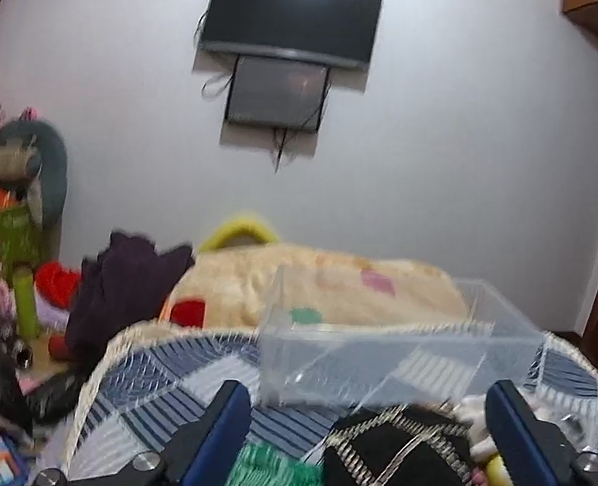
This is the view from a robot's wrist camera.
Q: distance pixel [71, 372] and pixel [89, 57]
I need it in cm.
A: 148.0
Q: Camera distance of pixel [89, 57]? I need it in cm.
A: 141.7
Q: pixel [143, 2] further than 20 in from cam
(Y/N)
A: Y
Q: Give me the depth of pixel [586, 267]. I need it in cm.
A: 190.7
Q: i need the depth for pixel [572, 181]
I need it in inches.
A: 69.3
